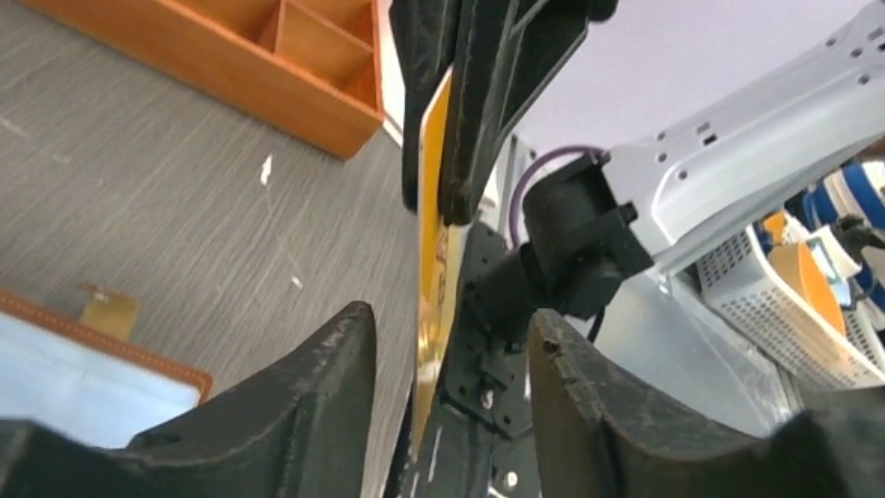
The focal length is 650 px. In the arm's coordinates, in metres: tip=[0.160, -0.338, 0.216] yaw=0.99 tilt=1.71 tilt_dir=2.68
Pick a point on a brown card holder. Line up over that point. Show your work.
Brown card holder: at (112, 319)
Spot straight below the gripper: below the image
Gap right in the image ≈ -0.057 m
Gap up in the image ≈ 0.094 m
Image right, in the arm's axes = (cos(yaw), sin(yaw)) = (cos(0.99), sin(0.99)) = (0.549, 0.836)
Image up, in the arm's axes = (-sin(yaw), cos(yaw)) = (-0.836, 0.549)
Move = gap right * image right + gap up * image up = -0.057 * (0.549, 0.836) + 0.094 * (-0.836, 0.549) = (-0.110, 0.004) m
New position = tip + move = (0.160, -0.338) + (-0.110, 0.004) = (0.050, -0.334) m
Length of the move = sqrt((-0.110)^2 + 0.004^2) = 0.110 m
Lined up before moving (within 0.02 m)? 0.110 >= 0.02, so no
